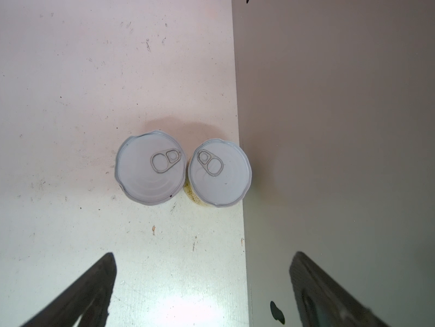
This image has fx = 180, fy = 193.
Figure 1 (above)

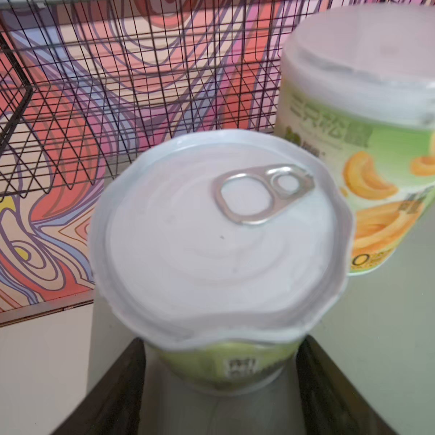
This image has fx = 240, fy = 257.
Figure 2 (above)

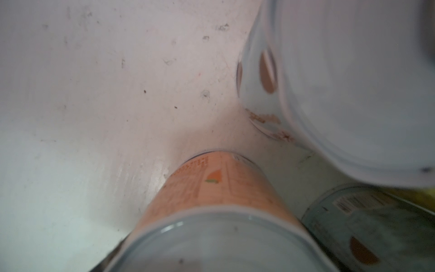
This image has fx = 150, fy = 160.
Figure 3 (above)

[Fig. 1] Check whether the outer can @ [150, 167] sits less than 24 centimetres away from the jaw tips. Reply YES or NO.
YES.
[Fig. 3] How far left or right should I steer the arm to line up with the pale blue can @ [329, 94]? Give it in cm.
Right 2.8 centimetres.
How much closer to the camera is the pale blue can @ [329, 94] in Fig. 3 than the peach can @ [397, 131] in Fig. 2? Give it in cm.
3.2 centimetres.
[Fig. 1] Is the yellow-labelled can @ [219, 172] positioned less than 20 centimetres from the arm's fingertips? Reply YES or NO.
YES.
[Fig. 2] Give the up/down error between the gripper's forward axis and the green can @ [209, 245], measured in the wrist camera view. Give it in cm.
Up 4.8 centimetres.
